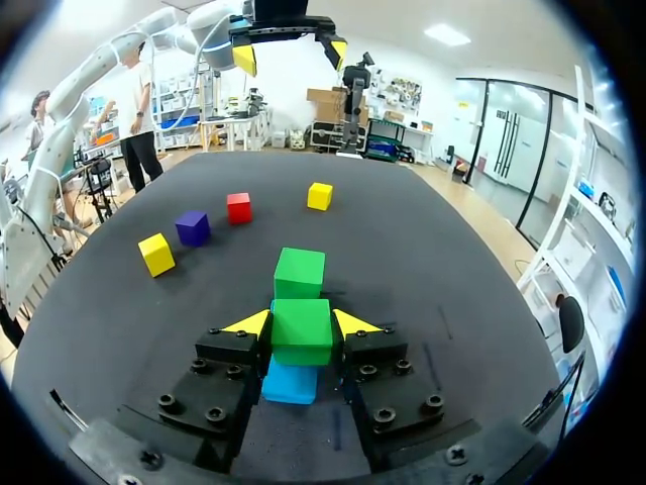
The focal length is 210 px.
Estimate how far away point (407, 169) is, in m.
0.57
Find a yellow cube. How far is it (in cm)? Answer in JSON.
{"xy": [155, 250], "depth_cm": 17.2}
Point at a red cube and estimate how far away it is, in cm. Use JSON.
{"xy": [238, 202], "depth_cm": 26.1}
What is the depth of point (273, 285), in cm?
19.5
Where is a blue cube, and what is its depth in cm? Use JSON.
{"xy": [290, 384], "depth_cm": 9.7}
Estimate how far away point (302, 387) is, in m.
0.10
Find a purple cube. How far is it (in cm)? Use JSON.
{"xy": [194, 229], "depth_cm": 21.5}
